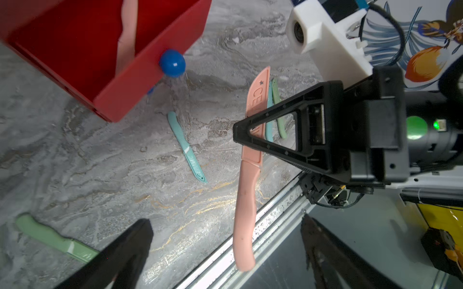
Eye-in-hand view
Q1. the move, not forward, that aims the claw at the salmon-pink fruit knife at pixel <258, 94>?
A. right by 3.1 cm / down by 4.8 cm
B. right by 3.1 cm / up by 4.8 cm
C. left by 3.1 cm / up by 4.8 cm
D. left by 3.1 cm / down by 4.8 cm
A1. B. right by 3.1 cm / up by 4.8 cm

Q2. Tell me how far the end effector's fingertips are from the teal knife at pixel <174, 124>.
A. 30.2 cm
B. 54.1 cm
A2. A. 30.2 cm

Q3. The salmon-pink fruit knife at pixel <258, 94> — how far ahead of the fingertips along the approach axis?
A. 10.8 cm
B. 4.5 cm
C. 2.9 cm
D. 7.0 cm
A3. A. 10.8 cm

